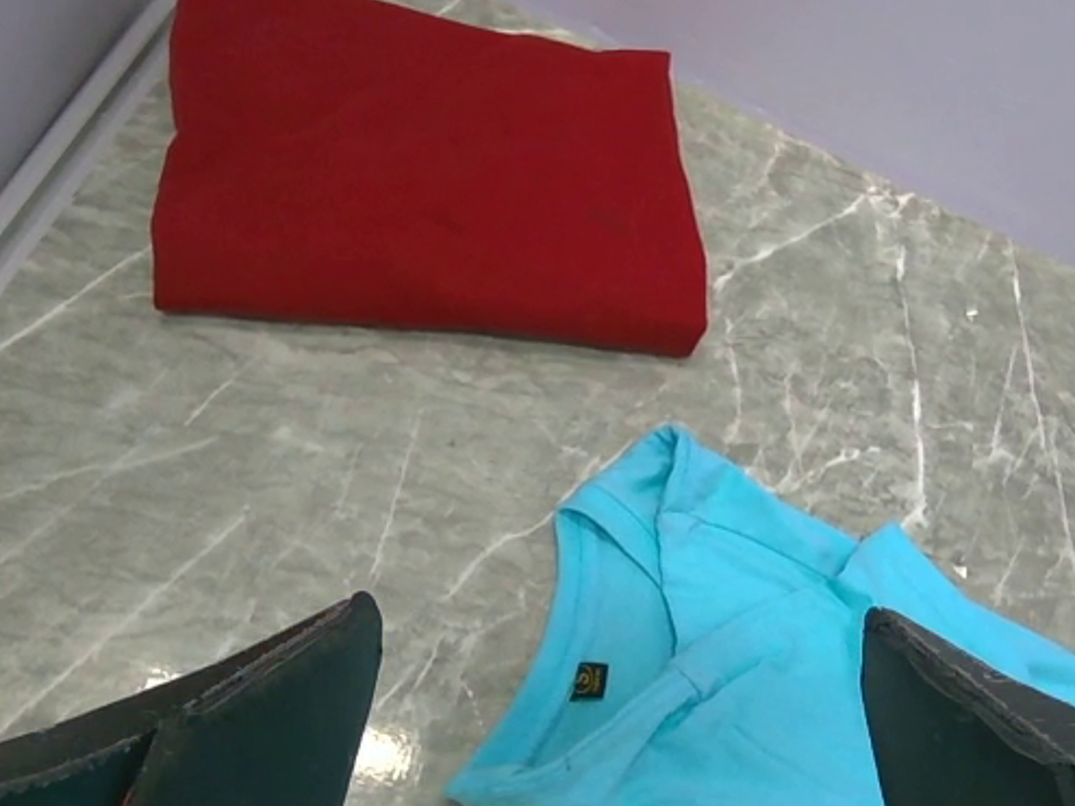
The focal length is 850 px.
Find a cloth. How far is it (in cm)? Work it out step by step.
Location: (389, 166)
Endpoints: (169, 146), (689, 192)
Apparent span = sqrt((689 - 169)^2 + (192 - 146)^2) = 522 px
Physical span: about 26.5 cm
Depth = focal length * physical span / apparent span = 850 * 26.5 / 522 = 43.2 cm
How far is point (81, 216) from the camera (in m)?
0.397
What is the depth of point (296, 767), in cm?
11.6
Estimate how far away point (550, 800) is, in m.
0.355
